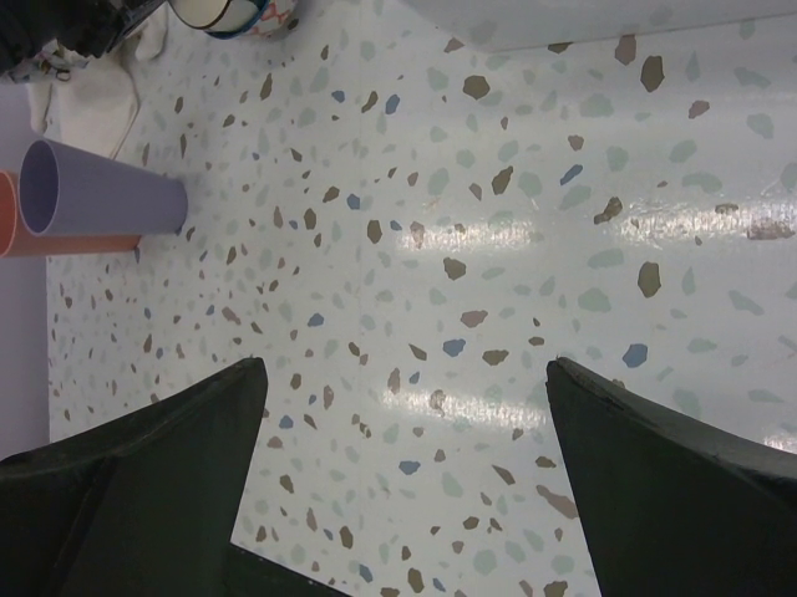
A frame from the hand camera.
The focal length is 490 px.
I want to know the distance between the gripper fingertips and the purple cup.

411 millimetres

